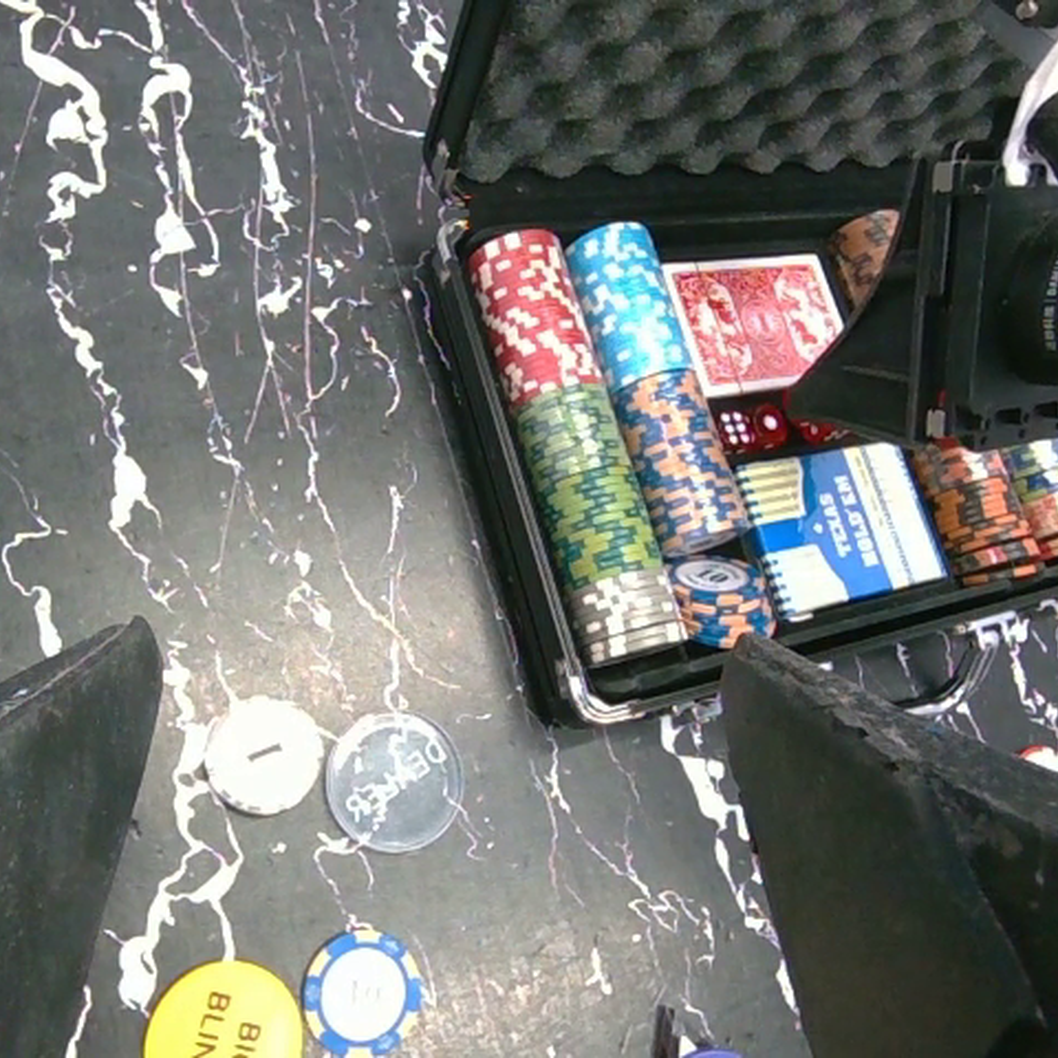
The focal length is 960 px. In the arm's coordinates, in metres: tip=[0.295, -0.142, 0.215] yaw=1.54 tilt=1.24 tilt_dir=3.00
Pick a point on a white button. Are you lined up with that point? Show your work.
White button: at (263, 757)
Where the gripper would land if it went straight down: (259, 774)
Error right in the image: about 0.001 m
Error up in the image: about 0.006 m
Image right, in the arm's axes = (cos(yaw), sin(yaw)) = (cos(1.54), sin(1.54)) = (0.031, 1.000)
Image up, in the arm's axes = (-sin(yaw), cos(yaw)) = (-1.000, 0.031)
Move = error right * image right + error up * image up = 0.001 * (0.031, 1.000) + 0.006 * (-1.000, 0.031) = (-0.006, 0.001) m
Goal = tip + move = (0.295, -0.142) + (-0.006, 0.001) = (0.289, -0.141) m
Distance to move = sqrt((-0.006)^2 + 0.001^2) = 0.006 m
Lined up (within 0.02 m)? 0.006 < 0.02, so yes
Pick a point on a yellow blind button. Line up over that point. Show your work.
Yellow blind button: at (223, 1019)
Where the gripper would land if it went straight down: (259, 774)
Error right in the image: about -0.006 m
Error up in the image: about -0.075 m
Image right, in the arm's axes = (cos(yaw), sin(yaw)) = (cos(1.54), sin(1.54)) = (0.031, 1.000)
Image up, in the arm's axes = (-sin(yaw), cos(yaw)) = (-1.000, 0.031)
Move = error right * image right + error up * image up = -0.006 * (0.031, 1.000) + (-0.075) * (-1.000, 0.031) = (0.075, -0.008) m
Goal = tip + move = (0.295, -0.142) + (0.075, -0.008) = (0.370, -0.150) m
Distance to move = sqrt(0.075^2 + (-0.008)^2) = 0.075 m
Already lined up (within 0.02 m)? 0.075 >= 0.02, so no
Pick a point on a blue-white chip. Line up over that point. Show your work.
Blue-white chip: at (362, 992)
Where the gripper would land if it went straight down: (259, 774)
Error right in the image: about 0.040 m
Error up in the image: about -0.069 m
Image right, in the arm's axes = (cos(yaw), sin(yaw)) = (cos(1.54), sin(1.54)) = (0.031, 1.000)
Image up, in the arm's axes = (-sin(yaw), cos(yaw)) = (-1.000, 0.031)
Move = error right * image right + error up * image up = 0.040 * (0.031, 1.000) + (-0.069) * (-1.000, 0.031) = (0.070, 0.038) m
Goal = tip + move = (0.295, -0.142) + (0.070, 0.038) = (0.365, -0.104) m
Distance to move = sqrt(0.070^2 + 0.038^2) = 0.080 m
Already lined up (within 0.02 m)? 0.080 >= 0.02, so no
